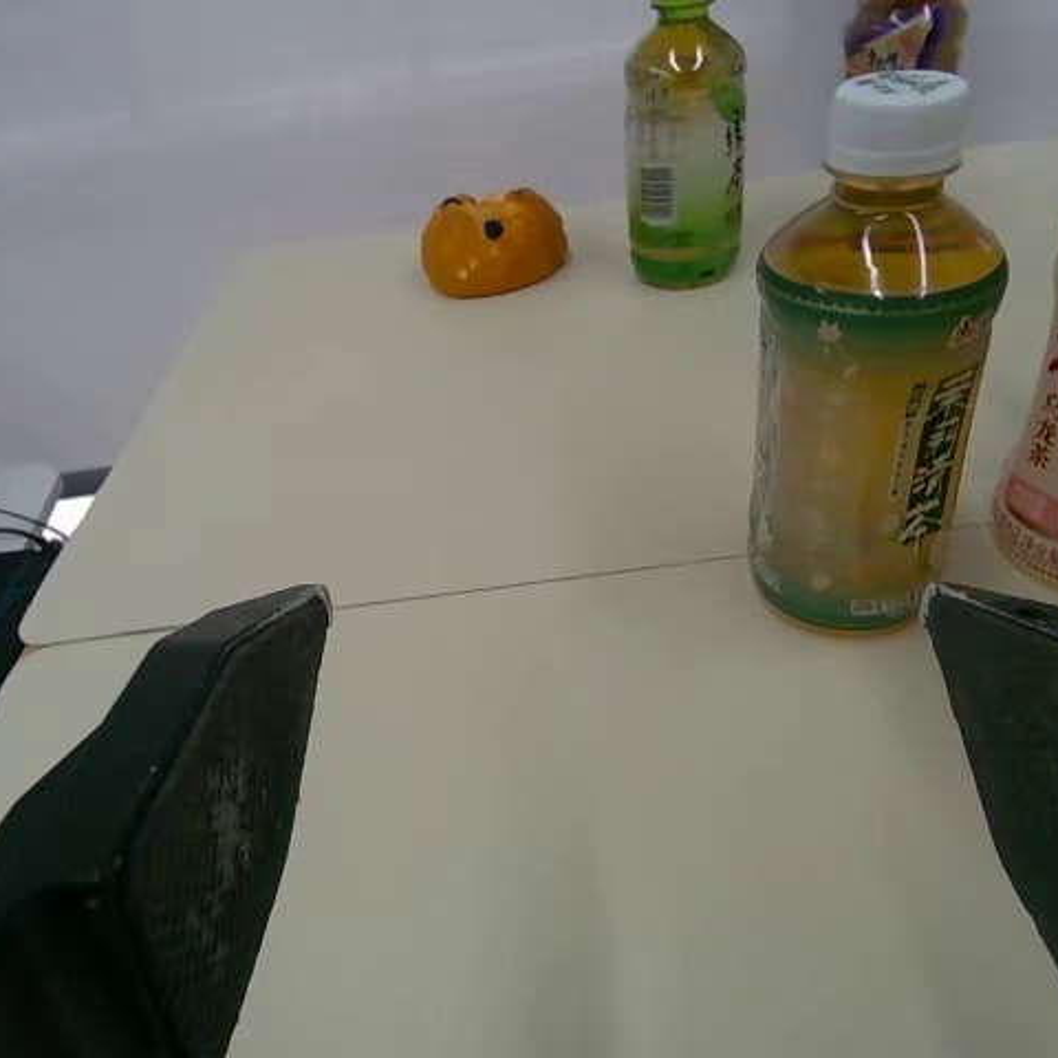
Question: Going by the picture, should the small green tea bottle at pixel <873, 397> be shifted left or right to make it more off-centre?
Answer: right

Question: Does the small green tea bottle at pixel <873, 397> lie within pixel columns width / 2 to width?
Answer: yes

